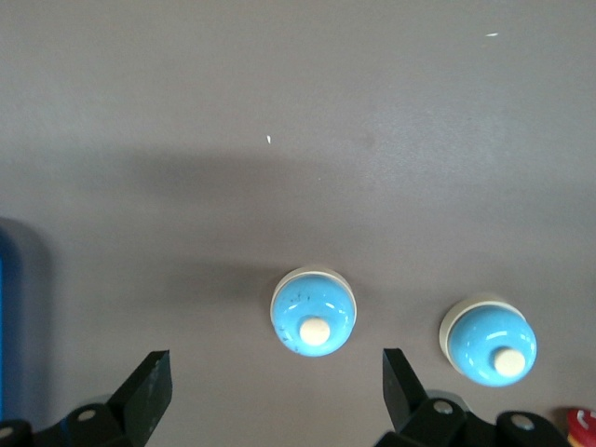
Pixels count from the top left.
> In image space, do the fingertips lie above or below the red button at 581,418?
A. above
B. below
A
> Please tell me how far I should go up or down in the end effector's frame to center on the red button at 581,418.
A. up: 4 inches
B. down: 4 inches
B
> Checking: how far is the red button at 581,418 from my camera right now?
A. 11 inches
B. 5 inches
A
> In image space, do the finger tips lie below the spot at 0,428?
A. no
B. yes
A
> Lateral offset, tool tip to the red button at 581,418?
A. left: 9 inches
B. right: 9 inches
B
